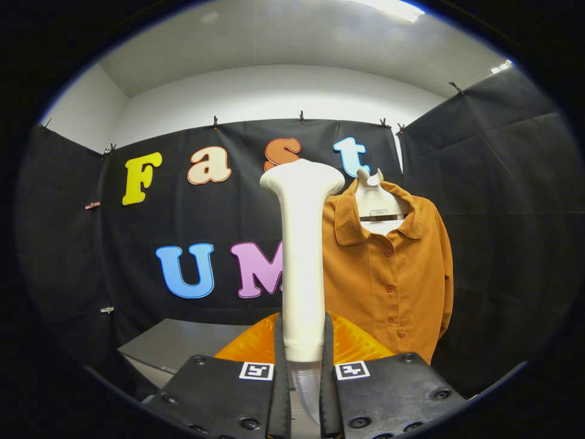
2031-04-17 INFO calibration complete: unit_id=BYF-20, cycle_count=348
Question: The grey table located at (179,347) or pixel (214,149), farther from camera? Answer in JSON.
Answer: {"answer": "pixel (214,149)"}

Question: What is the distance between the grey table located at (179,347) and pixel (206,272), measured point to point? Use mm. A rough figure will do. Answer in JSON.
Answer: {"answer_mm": 549}

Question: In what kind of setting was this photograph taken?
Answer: An indoor space enclosed by black curtains

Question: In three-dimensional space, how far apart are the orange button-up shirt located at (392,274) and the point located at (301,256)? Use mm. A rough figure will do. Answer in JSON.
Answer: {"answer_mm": 364}

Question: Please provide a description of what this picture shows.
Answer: A gripper holds a white-handled object with a metal blade in front of a hanging orange-brown shirt and black curtains decorated with colourful letters.

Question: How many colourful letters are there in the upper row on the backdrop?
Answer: There are four letters in the upper row.

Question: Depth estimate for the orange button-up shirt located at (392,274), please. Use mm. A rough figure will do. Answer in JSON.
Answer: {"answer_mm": 398}

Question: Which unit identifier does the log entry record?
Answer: The log entry records the unit identifier BYF-20.

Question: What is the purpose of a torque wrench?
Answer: A torque wrench is used to tighten fasteners to a specified torque.

